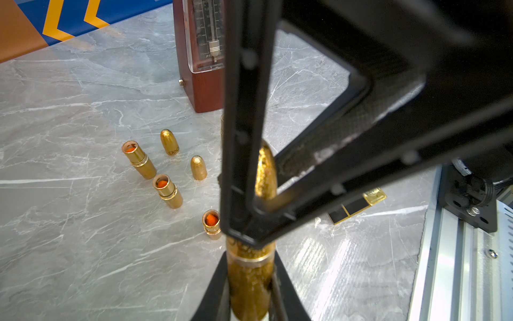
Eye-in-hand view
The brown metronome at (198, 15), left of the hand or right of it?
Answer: left
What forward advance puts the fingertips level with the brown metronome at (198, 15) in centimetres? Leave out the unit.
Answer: 21.5
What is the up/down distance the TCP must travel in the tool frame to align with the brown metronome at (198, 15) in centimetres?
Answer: up: 13.5
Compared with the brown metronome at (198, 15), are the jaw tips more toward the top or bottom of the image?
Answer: bottom
